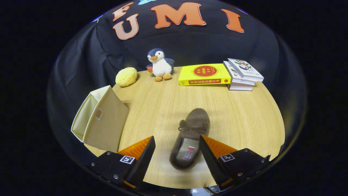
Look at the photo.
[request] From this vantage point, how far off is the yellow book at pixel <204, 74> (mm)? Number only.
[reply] 426
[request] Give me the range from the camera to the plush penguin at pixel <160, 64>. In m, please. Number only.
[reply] 0.477
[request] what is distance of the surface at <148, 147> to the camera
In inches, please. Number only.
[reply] 4.1
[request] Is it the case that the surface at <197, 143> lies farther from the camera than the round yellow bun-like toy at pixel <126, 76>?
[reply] No.
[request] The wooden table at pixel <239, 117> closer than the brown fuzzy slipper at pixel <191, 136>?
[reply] No.
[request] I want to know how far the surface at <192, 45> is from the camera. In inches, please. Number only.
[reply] 20.4
